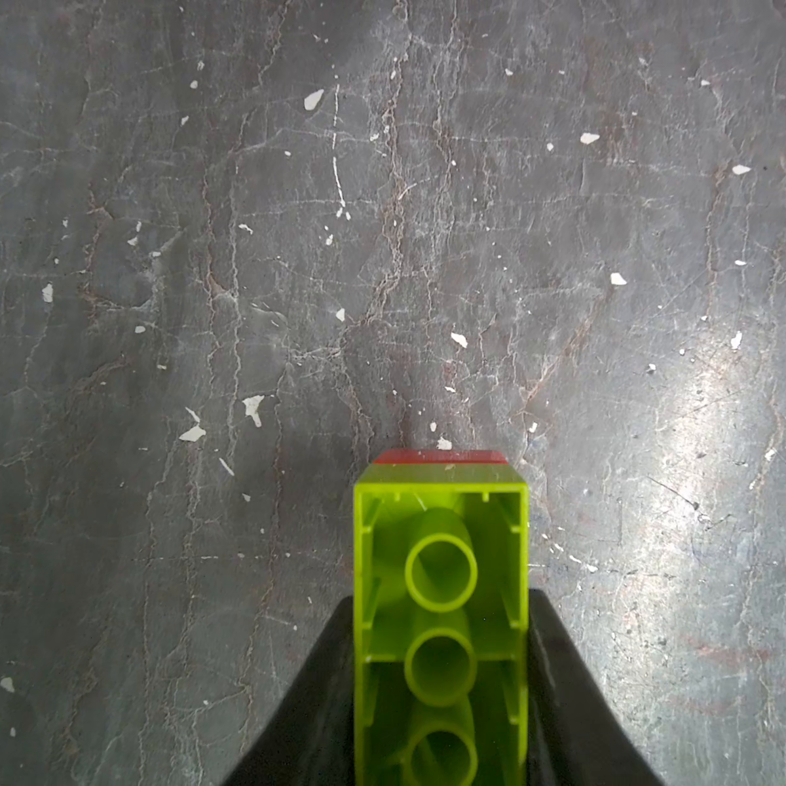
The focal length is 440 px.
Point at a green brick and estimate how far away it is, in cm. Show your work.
Pixel: (450, 724)
Edges: (354, 622), (526, 622)
Apparent size = 526 - 354 = 172 px
Physical size ≈ 2.9 cm
Depth = focal length · physical size / apparent size = 440 · 2.9 / 172 = 7.4 cm
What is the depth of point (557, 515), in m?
0.156
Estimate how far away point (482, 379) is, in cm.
15.8
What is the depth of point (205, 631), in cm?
15.9
